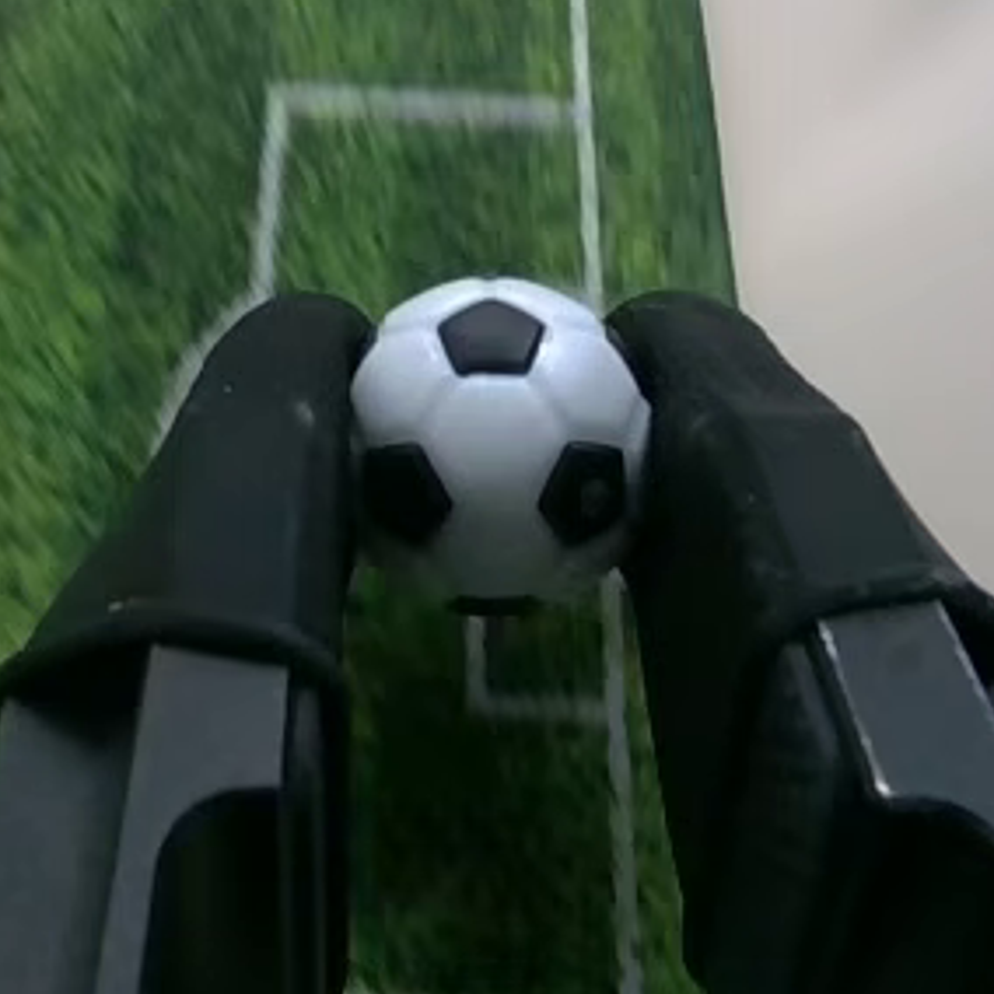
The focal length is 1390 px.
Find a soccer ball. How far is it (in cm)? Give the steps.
Position in the image: (491, 442)
Opposite edges: (486, 279), (522, 603)
Apparent size = sqrt((522 - 486)^2 + (603 - 279)^2) = 326 px
True size ≈ 2.1 cm
Depth = focal length * true size / apparent size = 1390 * 2.1 / 326 = 9.0 cm
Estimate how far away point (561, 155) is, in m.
0.135
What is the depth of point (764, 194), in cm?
13.4
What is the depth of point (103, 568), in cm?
6.7
